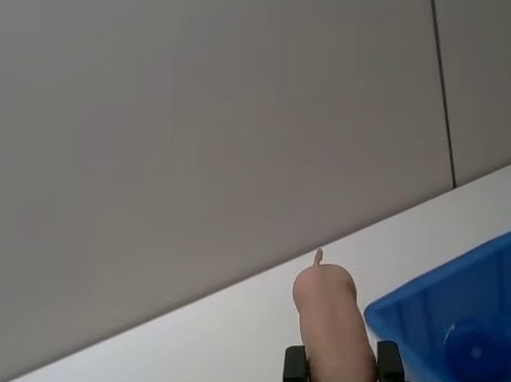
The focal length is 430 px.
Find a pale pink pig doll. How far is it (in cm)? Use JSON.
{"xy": [333, 328], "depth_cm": 16.3}
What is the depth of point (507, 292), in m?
0.349
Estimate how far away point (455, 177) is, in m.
0.604
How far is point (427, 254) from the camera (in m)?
0.462
